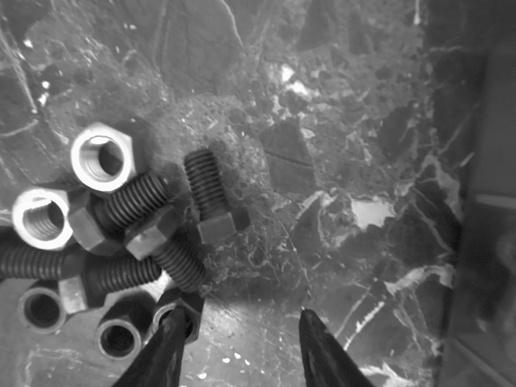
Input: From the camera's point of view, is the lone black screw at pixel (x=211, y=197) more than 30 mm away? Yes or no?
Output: Yes.
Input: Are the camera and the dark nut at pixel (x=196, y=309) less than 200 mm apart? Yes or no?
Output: Yes.
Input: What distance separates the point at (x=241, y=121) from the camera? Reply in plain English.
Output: The point at (x=241, y=121) lies at roughly 95 mm from the camera.
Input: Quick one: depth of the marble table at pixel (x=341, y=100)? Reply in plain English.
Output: The marble table at pixel (x=341, y=100) lies at roughly 99 mm from the camera.
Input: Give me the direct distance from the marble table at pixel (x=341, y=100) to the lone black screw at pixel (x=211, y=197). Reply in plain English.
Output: In the real scene, the marble table at pixel (x=341, y=100) and the lone black screw at pixel (x=211, y=197) are separated by 69 mm, point to point.
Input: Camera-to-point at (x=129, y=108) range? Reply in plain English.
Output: The depth at the point at (x=129, y=108) is 89 mm.
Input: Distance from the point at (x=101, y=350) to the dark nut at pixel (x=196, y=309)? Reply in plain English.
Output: The direct distance between the dark nut at pixel (x=196, y=309) and the point at (x=101, y=350) works out to 44 mm.
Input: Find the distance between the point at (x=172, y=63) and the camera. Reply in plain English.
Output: The depth at the point at (x=172, y=63) is 89 mm.
